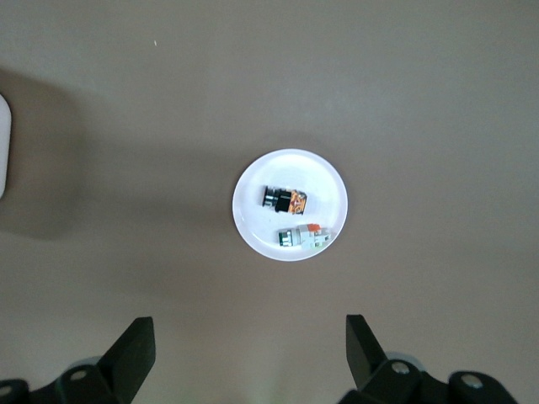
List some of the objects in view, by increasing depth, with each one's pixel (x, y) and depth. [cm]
white plastic object: [5, 134]; 49.0 cm
white plastic object: [311, 236]; 51.9 cm
white plate: [305, 171]; 52.2 cm

